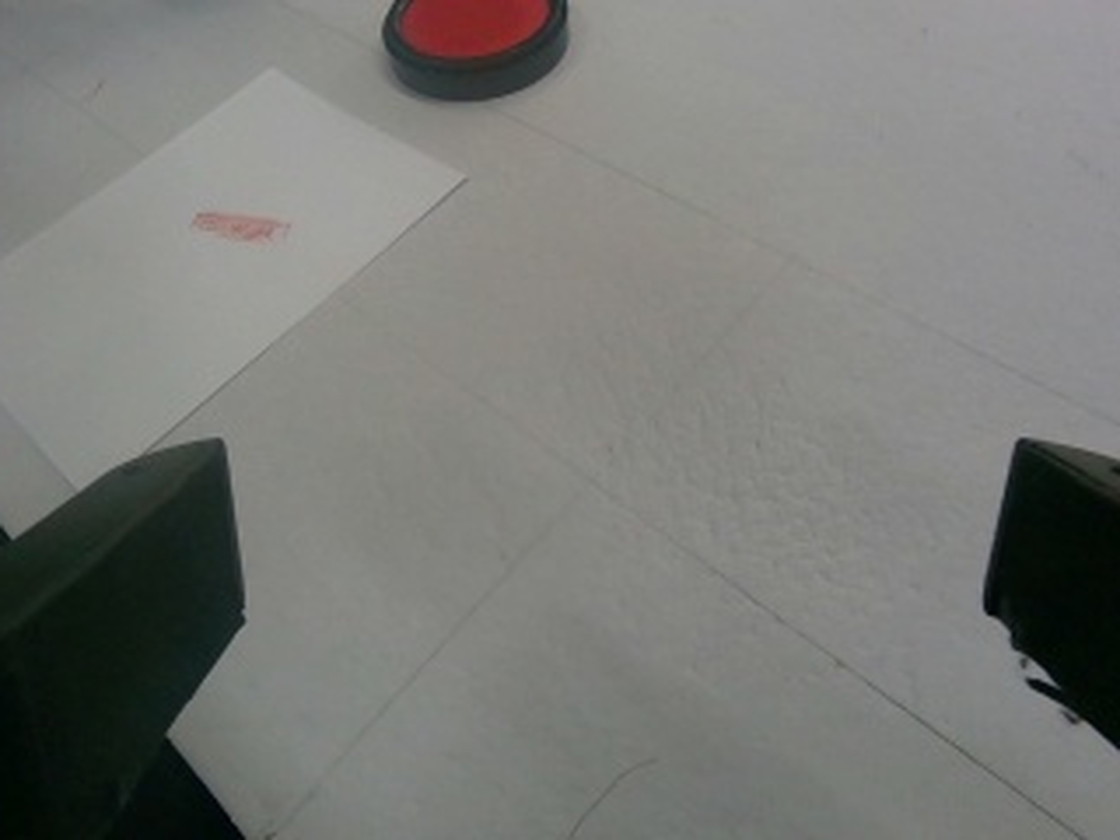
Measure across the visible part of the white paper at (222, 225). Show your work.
Real size ≈ 14.5 cm
Edge pixels: (8, 404), (352, 117)
Size in the image = √((352 - 8)² + (404 - 117)²) = 448 px
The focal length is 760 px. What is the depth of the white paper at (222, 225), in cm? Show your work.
Depth = focal length · real size / size in the image = 760 · 14.5 / 448 = 24.6 cm
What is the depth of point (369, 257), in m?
0.24
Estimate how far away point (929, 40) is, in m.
0.27
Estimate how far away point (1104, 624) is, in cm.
7.3
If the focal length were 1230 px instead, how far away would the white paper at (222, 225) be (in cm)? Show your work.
Depth = focal length · real size / size in the image = 1230 · 14.5 / 448 = 39.8 cm
